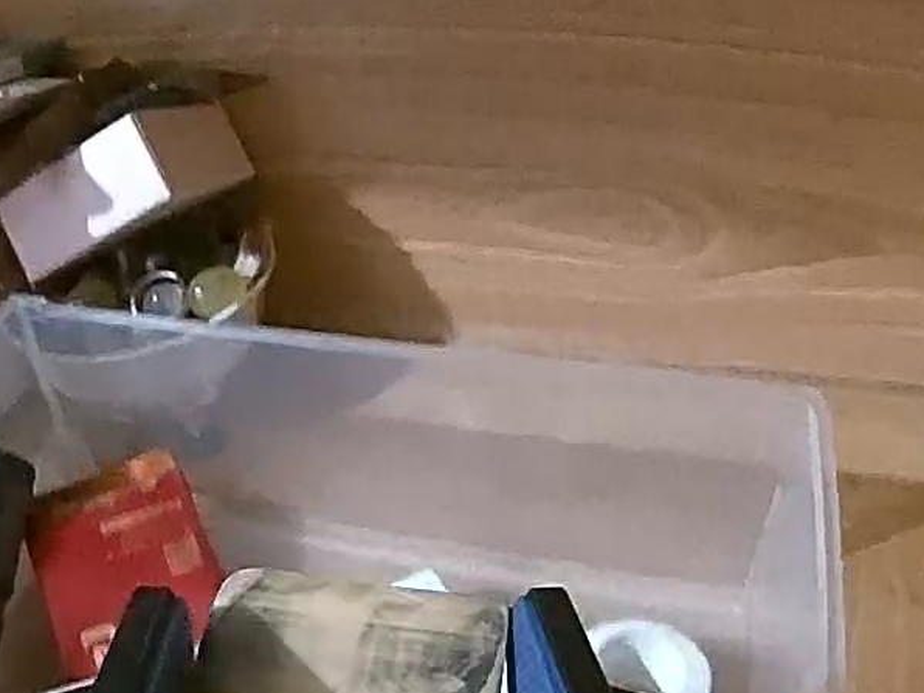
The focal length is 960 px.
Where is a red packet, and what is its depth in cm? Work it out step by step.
Position in the image: (121, 530)
Endpoints: (40, 589), (205, 534)
Size in pixels = √((205 - 40)² + (589 - 534)²) = 174 px
Physical size ≈ 5.4 cm
Distance from the camera = focal length × physical size / size in pixels = 960 × 5.4 / 174 = 29.8 cm
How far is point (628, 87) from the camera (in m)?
0.32
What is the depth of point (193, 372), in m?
0.30
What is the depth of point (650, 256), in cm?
34.9
